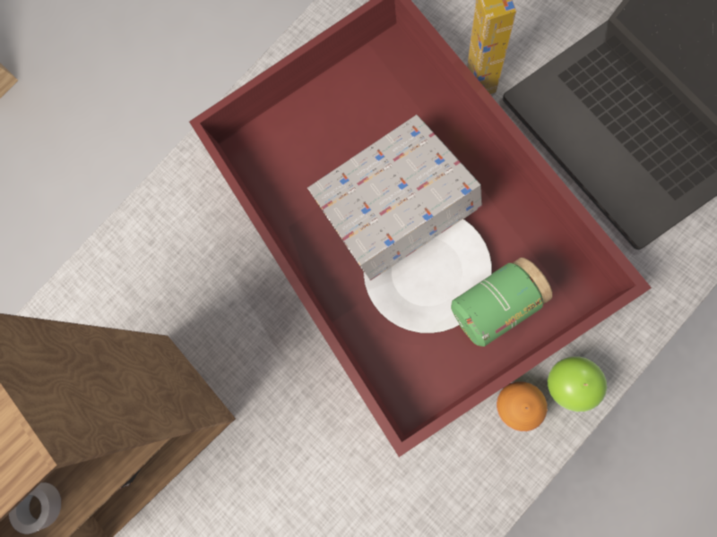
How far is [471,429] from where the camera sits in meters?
0.720

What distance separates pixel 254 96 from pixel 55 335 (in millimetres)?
476

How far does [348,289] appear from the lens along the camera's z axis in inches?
30.78

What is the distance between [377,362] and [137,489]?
16.36 inches

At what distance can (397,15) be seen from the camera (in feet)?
2.752

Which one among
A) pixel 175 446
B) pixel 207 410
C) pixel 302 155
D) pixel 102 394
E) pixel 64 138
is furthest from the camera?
pixel 64 138

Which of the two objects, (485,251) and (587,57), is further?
(587,57)

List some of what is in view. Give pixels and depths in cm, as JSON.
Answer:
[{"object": "laptop", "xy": [634, 114], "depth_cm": 76.6}, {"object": "plate", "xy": [431, 280], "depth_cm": 76.3}, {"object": "jar", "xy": [501, 301], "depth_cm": 65.4}]

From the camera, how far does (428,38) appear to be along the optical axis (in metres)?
0.780

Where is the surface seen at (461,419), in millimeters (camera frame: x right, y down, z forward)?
(149, 219, 724)

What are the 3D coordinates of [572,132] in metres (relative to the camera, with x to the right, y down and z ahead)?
(0.332, -0.211, 0.775)

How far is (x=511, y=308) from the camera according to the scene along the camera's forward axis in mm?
655

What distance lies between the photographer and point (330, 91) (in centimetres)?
85.5

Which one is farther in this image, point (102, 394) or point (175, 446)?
point (175, 446)

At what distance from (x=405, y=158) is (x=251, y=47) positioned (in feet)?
4.375

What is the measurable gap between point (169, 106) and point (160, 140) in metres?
0.134

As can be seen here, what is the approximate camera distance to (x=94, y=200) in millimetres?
1772

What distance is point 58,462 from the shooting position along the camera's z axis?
400 mm
